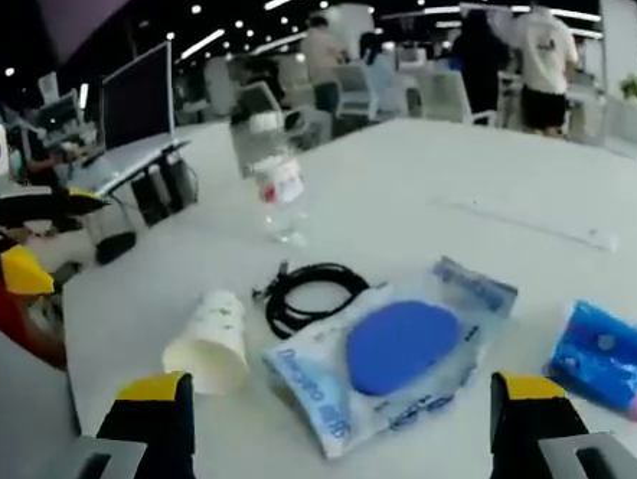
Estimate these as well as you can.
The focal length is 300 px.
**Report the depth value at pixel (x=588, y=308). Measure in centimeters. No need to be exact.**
About 17 cm from the camera.

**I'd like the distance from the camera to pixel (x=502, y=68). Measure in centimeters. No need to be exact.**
I'd estimate 186 cm.

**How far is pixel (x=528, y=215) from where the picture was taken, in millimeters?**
It's about 376 mm away.

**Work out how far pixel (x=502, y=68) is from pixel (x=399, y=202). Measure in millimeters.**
Around 2339 mm, point to point.

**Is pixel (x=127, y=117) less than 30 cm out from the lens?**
nope

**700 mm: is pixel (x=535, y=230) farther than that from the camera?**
nope

